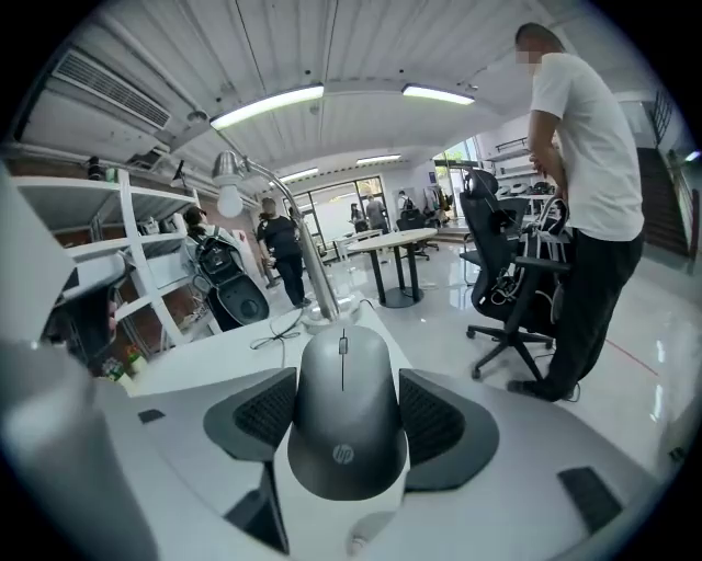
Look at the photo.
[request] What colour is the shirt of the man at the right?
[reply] His shirt is white.
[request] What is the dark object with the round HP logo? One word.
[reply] Mouse
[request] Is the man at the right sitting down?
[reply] No, he's standing.
[request] Can you tell how far the office chair at pixel 499,263 is from the camera? Give it in m. Leave out the unit.
[reply] 0.72
